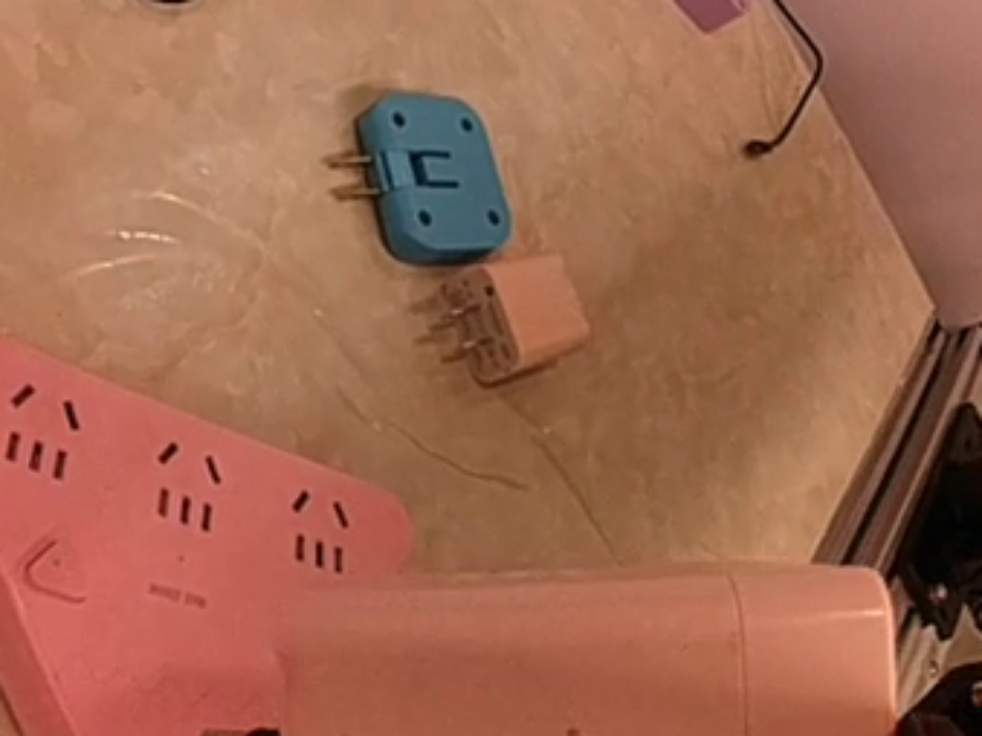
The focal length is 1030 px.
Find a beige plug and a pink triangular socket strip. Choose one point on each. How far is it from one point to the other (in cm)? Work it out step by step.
Beige plug: at (517, 317), depth ≈ 37.0 cm
Pink triangular socket strip: at (131, 543), depth ≈ 22.6 cm
Offset in the image plane ≈ 9.8 cm
Depth offset = 37.0 - 22.6 = 14.4 cm
Total distance = √(offset in the image plane² + depth offset²) = √(9.8² + 14.4²) = 17.4 cm
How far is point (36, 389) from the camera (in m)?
0.23
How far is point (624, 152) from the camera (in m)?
0.51
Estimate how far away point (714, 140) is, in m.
0.58
